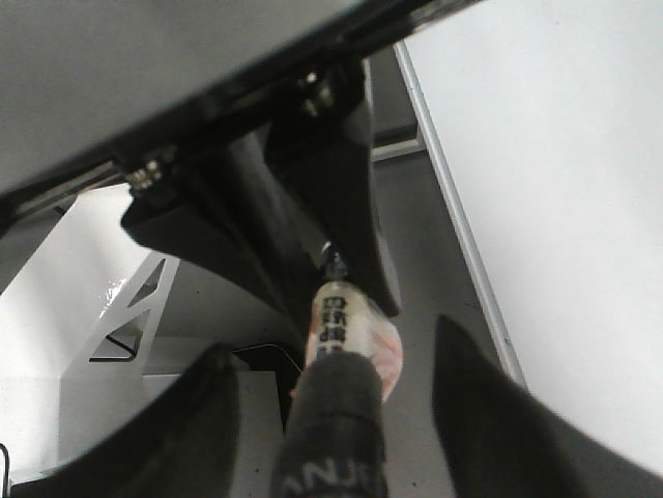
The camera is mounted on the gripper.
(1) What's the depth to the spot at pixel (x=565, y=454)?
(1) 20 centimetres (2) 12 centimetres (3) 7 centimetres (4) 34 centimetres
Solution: 3
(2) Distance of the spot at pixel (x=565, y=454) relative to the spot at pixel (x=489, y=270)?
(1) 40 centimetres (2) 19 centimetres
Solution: 1
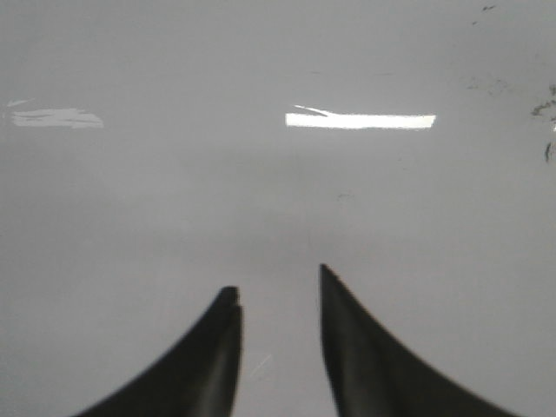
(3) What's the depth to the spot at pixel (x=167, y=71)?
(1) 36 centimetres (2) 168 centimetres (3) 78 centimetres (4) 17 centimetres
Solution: 1
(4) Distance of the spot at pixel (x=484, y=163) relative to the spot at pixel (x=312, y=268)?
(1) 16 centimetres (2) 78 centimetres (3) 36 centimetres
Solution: 1
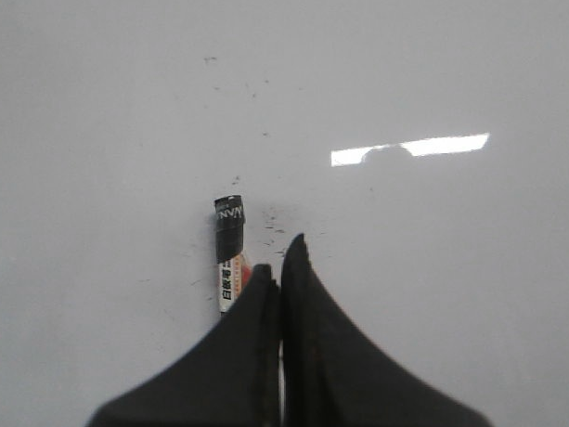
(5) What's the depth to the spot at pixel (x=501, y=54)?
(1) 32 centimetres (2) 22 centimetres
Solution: 1
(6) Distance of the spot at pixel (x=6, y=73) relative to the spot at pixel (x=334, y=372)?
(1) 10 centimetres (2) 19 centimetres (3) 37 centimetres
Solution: 3
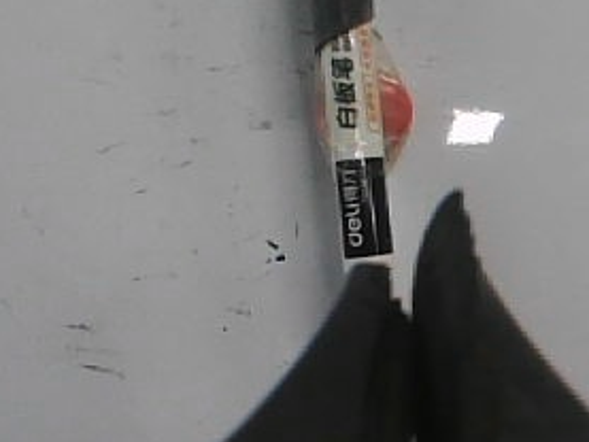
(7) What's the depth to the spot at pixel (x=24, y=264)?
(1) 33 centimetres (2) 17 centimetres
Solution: 1
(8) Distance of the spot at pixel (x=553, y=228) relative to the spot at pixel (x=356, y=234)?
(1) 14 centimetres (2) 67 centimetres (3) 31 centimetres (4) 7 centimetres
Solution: 4
